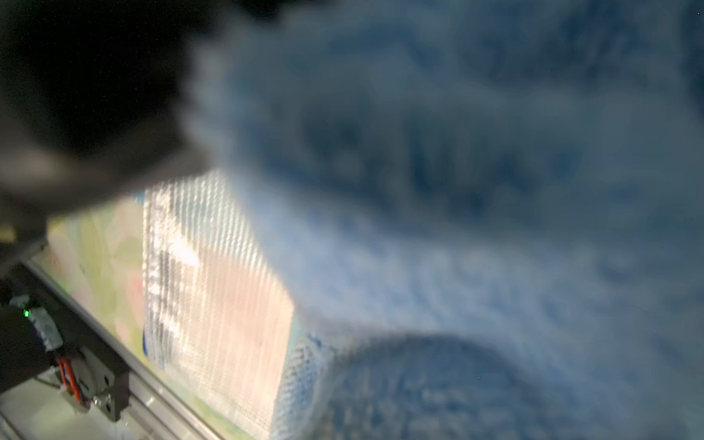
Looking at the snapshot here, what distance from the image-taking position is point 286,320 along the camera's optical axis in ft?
0.41

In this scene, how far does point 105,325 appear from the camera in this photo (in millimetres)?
215

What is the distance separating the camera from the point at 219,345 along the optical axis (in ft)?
0.51

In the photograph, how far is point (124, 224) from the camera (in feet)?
0.55

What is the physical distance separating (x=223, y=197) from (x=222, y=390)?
0.12 metres

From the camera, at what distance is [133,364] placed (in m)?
0.21

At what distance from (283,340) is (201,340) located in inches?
2.64

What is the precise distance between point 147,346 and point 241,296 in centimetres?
11.5

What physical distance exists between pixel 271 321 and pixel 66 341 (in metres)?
0.23

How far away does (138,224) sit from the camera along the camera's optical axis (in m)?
0.16

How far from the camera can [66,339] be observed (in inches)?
8.85

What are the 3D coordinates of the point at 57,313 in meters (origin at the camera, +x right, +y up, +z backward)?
(-0.255, -0.076, -0.230)

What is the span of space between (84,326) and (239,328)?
0.19 meters

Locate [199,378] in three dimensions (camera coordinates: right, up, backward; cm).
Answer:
(-10.1, -9.8, -17.2)

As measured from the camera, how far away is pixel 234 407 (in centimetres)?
16.3

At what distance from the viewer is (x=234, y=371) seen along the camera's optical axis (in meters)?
0.15

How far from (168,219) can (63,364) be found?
21.8 cm

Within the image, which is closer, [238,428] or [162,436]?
[238,428]

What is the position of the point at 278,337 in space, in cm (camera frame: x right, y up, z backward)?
(-3.7, -5.6, -13.2)
